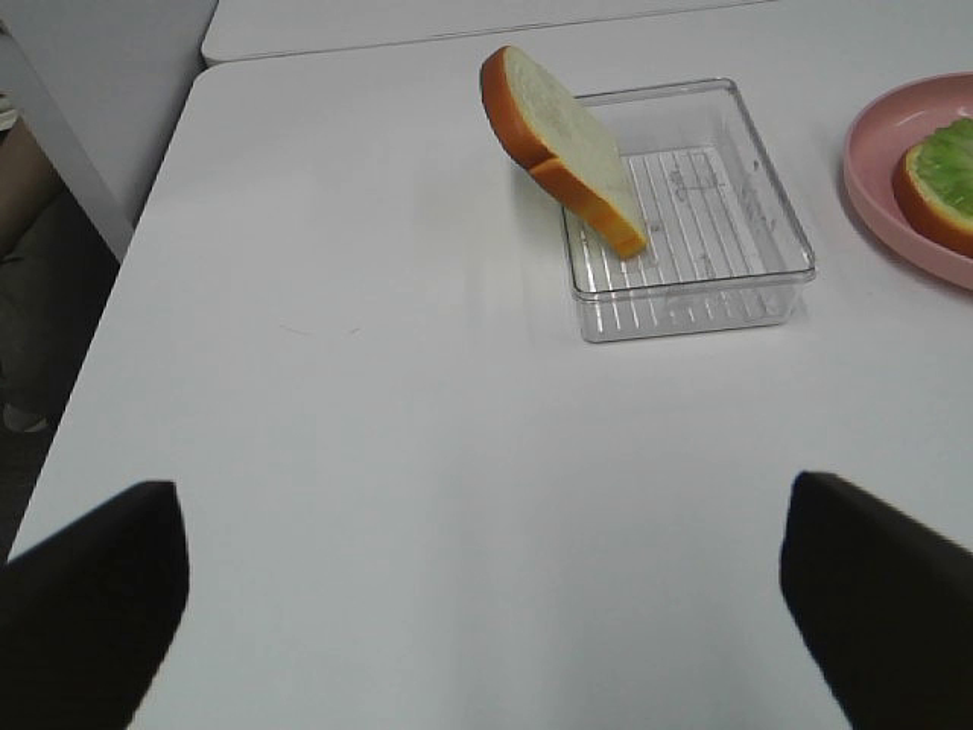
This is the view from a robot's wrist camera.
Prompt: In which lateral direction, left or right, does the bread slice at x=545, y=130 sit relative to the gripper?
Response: Right

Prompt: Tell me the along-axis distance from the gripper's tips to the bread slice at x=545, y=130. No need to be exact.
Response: 34 cm

